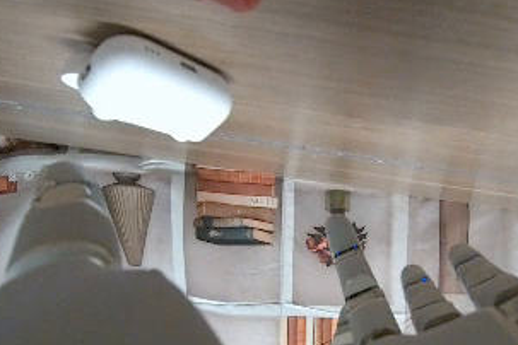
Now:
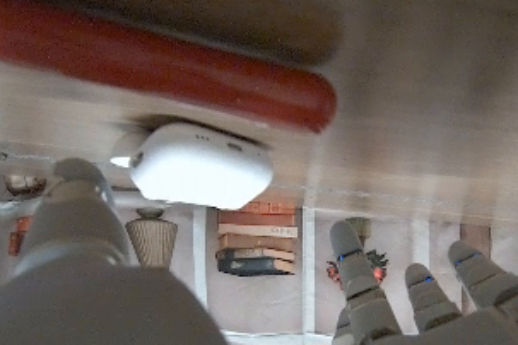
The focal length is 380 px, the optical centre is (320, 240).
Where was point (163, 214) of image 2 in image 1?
[140, 179]
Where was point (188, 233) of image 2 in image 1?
[166, 199]
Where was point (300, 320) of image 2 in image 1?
[277, 290]
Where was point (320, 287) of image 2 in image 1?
[298, 258]
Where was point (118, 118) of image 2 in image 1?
[67, 31]
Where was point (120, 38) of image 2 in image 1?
out of view
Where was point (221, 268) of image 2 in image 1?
[199, 236]
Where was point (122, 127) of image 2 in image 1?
[71, 44]
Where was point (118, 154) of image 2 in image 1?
[67, 71]
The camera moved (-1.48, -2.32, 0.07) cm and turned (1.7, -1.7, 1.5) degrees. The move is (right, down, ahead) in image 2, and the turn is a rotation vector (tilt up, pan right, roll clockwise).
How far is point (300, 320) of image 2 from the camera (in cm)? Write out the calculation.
In image 1: (277, 290)
Lens distortion: small, but non-square pixels can throw off triangulation
Estimated depth: about 60.8 cm
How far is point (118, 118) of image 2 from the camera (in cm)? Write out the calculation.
In image 1: (67, 31)
Lens distortion: small, but non-square pixels can throw off triangulation
Estimated depth: about 15.5 cm
